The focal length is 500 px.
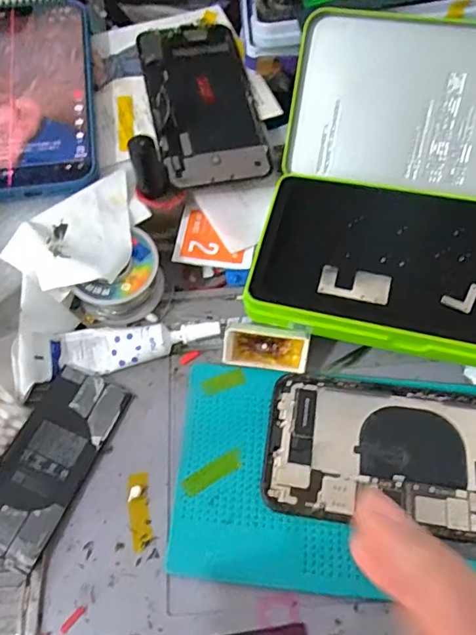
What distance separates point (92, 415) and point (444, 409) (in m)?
0.195

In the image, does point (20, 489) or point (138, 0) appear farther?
point (138, 0)

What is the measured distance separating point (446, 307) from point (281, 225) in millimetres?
107

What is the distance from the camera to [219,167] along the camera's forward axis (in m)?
0.331

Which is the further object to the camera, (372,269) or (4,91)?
(4,91)

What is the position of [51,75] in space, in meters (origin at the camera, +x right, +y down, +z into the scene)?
(-0.128, -0.167, 0.347)

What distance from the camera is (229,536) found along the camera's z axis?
25.0cm

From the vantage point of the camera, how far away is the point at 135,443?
28.2cm

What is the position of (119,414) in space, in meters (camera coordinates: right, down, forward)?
(-0.068, 0.055, 0.286)

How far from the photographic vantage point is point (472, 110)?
30.9 cm

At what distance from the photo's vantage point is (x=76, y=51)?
0.357 meters

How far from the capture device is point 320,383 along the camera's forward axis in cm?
28.4

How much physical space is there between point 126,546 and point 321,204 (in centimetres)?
22.7

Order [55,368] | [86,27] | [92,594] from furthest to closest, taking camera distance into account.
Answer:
[86,27] > [55,368] > [92,594]

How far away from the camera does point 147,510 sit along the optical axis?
26.1 centimetres

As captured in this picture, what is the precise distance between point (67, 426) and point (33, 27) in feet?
0.939

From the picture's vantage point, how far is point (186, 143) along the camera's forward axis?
336mm

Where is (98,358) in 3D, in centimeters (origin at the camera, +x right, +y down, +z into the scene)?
(-8.4, 2.5, 30.3)

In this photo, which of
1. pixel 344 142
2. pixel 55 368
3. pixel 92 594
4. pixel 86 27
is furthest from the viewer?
pixel 86 27

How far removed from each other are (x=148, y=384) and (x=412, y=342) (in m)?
0.153

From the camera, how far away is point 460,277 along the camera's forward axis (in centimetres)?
29.0

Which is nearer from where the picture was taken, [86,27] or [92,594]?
[92,594]

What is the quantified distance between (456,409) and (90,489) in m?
0.202
